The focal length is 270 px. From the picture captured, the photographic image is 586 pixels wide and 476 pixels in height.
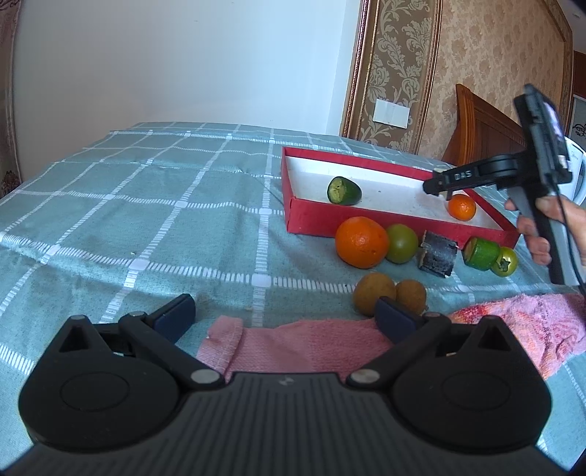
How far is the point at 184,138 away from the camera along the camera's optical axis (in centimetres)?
49.3

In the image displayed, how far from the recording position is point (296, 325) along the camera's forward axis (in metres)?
0.137

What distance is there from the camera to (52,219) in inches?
7.89

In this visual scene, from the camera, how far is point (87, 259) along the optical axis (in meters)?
0.167

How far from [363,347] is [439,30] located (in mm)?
1266

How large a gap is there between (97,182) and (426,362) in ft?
1.198

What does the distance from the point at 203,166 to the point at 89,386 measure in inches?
13.79

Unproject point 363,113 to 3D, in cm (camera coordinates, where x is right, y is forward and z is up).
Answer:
(27.8, 88.5, 42.2)

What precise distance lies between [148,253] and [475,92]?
5.172ft

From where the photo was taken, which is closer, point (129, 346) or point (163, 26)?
point (129, 346)

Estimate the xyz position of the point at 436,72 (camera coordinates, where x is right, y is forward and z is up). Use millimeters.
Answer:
(666, 922, 706)

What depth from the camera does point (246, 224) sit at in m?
0.247

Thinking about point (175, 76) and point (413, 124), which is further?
point (413, 124)

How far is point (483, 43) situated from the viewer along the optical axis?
889mm

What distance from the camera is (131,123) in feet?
2.438

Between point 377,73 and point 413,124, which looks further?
point 413,124

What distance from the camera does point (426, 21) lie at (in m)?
0.739
